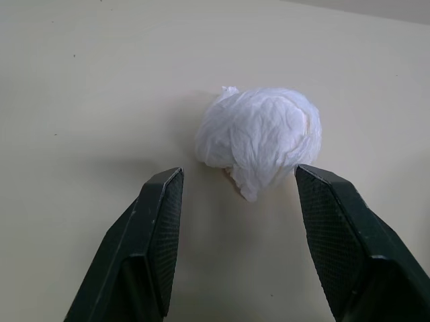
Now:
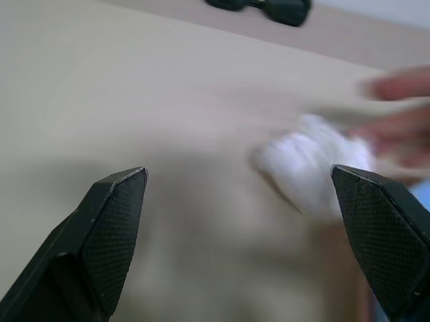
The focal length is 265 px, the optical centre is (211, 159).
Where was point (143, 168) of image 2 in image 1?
moved
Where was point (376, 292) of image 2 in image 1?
on the gripper
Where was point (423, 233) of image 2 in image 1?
on the gripper
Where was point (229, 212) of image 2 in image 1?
hidden
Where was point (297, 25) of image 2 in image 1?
out of view
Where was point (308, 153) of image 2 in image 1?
moved
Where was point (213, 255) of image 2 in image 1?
hidden
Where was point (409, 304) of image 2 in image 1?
on the gripper
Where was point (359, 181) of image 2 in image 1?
on the gripper
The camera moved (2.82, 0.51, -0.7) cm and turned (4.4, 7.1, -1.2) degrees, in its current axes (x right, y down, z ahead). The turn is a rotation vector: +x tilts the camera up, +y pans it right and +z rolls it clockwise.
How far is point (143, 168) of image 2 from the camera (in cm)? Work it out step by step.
Same point in image 1: it moved, so can't triangulate
Depth ≈ 9.9 cm
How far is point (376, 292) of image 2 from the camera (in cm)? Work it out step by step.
Same point in image 1: it moves with the camera, so can't triangulate
Depth ≈ 7.1 cm
